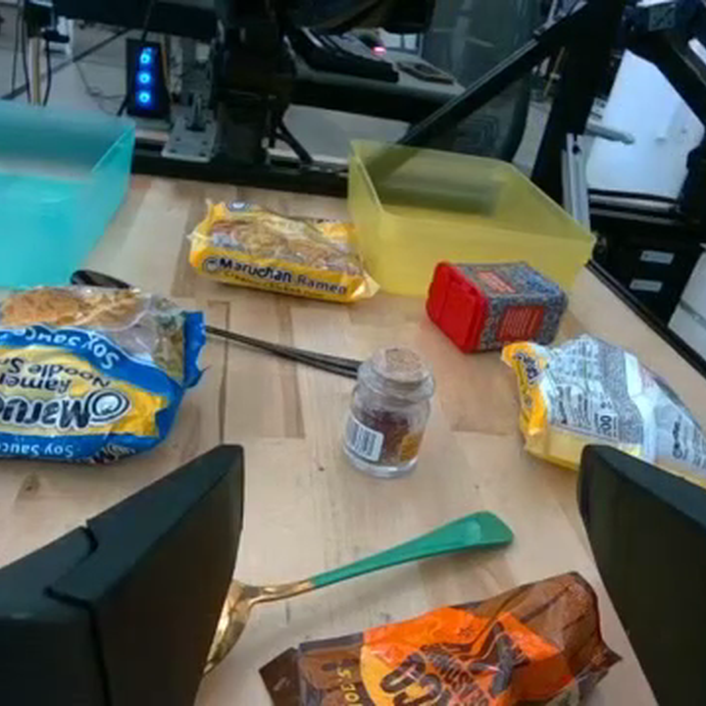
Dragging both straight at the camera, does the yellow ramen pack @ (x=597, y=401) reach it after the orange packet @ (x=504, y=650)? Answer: yes
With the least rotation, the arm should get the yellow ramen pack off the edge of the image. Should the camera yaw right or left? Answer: left
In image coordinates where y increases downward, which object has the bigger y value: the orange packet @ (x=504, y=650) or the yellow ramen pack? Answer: the orange packet
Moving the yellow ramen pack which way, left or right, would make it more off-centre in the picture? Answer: right
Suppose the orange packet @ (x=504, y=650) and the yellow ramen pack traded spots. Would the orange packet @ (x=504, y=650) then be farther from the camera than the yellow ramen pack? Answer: yes
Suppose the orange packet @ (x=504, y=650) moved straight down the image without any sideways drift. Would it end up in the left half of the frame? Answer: no
